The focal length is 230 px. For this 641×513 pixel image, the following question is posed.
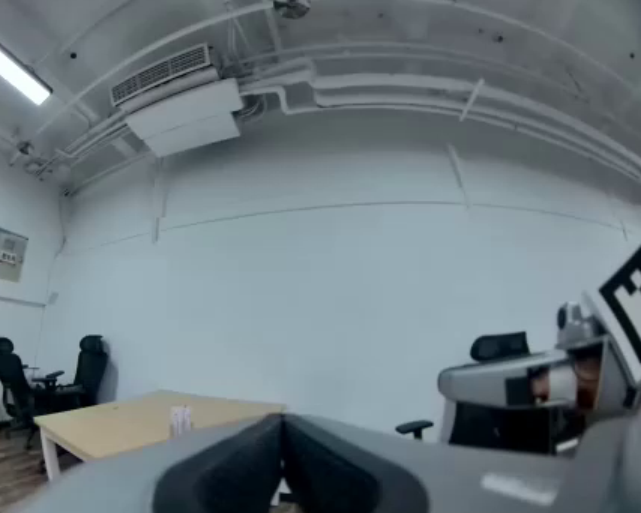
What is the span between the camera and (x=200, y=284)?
4.833ft

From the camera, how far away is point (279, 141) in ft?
6.298

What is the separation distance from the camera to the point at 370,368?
4.173 ft

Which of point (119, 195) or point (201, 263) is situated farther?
point (119, 195)

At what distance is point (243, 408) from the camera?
1.041 metres

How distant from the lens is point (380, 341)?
133.0cm

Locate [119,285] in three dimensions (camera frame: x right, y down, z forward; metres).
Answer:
(-1.730, 0.181, 1.483)

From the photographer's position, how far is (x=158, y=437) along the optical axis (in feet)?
1.781

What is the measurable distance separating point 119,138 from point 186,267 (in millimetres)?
1590

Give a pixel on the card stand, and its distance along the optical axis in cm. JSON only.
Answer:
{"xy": [180, 417], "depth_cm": 63.6}

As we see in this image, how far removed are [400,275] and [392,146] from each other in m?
1.098

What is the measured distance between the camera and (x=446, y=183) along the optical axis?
173.1 cm

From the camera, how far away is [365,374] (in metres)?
1.259

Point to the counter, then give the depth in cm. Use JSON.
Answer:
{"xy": [120, 435], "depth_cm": 46.7}

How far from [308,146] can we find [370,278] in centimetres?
120.4

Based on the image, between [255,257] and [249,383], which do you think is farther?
[255,257]

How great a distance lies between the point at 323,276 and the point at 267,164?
106.1 centimetres

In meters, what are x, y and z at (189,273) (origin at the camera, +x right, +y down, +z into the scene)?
(-0.963, 0.101, 1.504)
